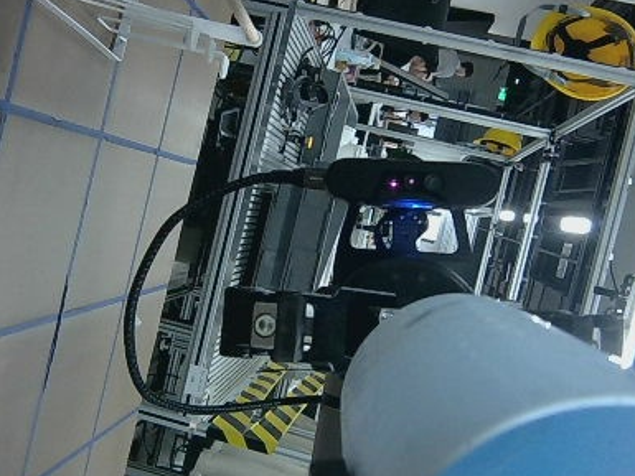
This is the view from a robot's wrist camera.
Prompt: The point at column 559, row 419 — depth, in cm?
Response: 15.9 cm

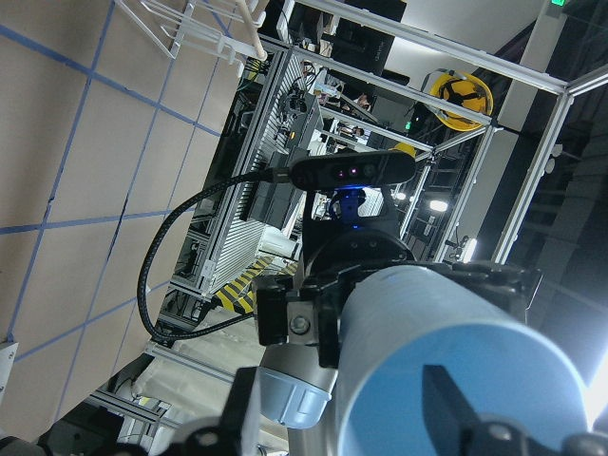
Prompt: The point at column 332, row 168 — depth, in cm?
Response: 29.9 cm

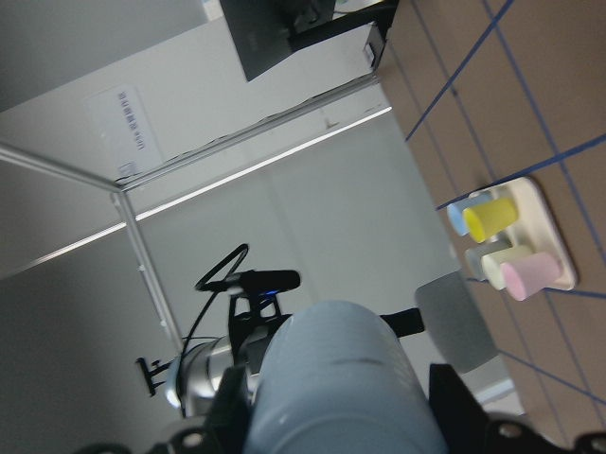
Prompt: The point at column 9, row 227 — depth, in cm?
Response: 257.5 cm

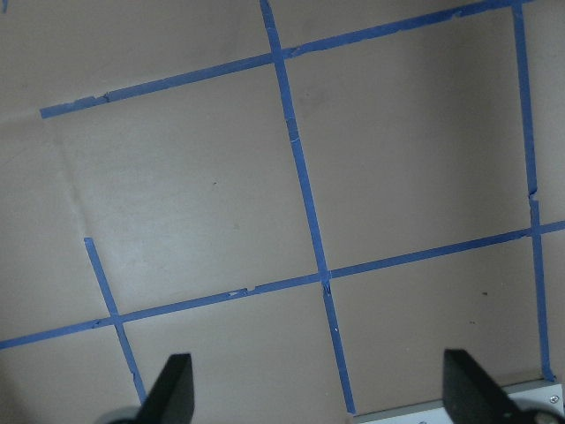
Prompt: The point at column 6, row 389 — depth, in cm?
Response: 50.2 cm

